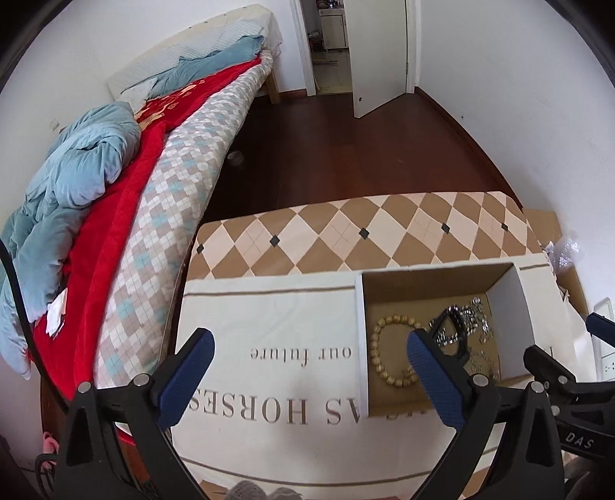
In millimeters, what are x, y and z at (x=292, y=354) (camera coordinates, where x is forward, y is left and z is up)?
(241, 18, -100)

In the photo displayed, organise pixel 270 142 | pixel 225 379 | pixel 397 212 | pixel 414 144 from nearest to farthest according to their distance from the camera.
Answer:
pixel 225 379
pixel 397 212
pixel 414 144
pixel 270 142

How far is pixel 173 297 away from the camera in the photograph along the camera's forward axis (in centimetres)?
35.2

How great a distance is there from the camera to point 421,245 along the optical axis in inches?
11.24

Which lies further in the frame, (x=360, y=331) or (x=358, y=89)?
(x=358, y=89)

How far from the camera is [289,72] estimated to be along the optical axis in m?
1.461

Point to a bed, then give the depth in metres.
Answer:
(161,200), 0.402 metres

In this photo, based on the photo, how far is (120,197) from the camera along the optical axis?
37.9 cm

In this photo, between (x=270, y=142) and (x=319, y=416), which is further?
(x=270, y=142)

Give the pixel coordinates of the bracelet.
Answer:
[374, 354]

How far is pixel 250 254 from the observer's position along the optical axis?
31.7 centimetres

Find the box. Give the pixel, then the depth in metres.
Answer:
(361,339), 0.173 metres

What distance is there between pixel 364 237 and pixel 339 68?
293.1 centimetres

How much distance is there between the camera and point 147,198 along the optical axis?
398mm

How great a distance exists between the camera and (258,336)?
0.256m

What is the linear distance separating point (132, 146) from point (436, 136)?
151.4 cm

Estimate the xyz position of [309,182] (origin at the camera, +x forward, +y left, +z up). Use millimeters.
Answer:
(1035, 0, 356)

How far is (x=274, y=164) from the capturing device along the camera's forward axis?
1158 millimetres

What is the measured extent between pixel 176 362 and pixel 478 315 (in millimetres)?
296

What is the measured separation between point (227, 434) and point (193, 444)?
0.053m
